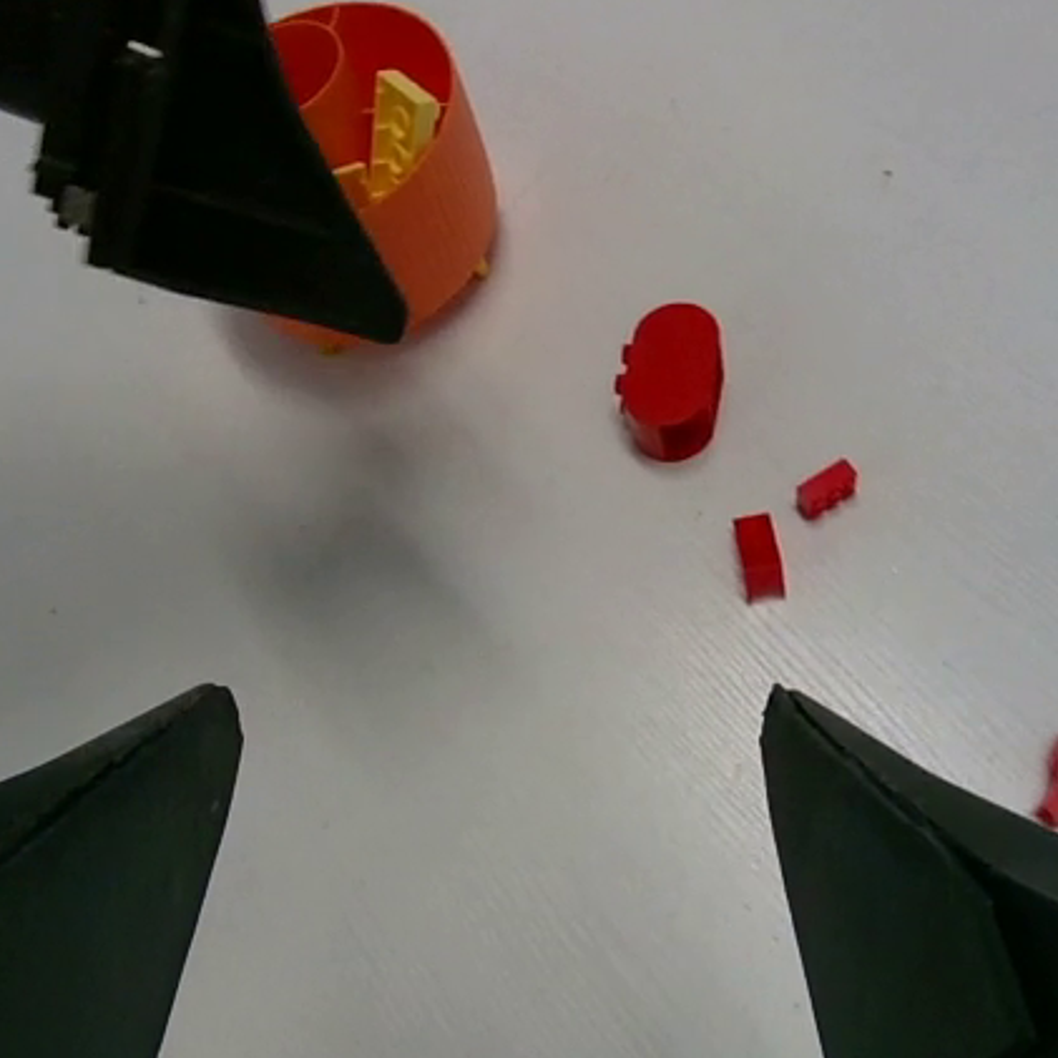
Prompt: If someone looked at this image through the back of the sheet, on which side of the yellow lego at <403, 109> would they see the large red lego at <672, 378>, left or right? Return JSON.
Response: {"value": "left"}

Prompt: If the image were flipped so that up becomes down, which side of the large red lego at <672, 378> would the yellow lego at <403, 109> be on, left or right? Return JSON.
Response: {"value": "left"}

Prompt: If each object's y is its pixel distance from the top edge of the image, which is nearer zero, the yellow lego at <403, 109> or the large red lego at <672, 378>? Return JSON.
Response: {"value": "the yellow lego"}

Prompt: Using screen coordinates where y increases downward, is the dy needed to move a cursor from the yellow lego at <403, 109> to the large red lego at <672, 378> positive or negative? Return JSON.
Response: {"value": "positive"}

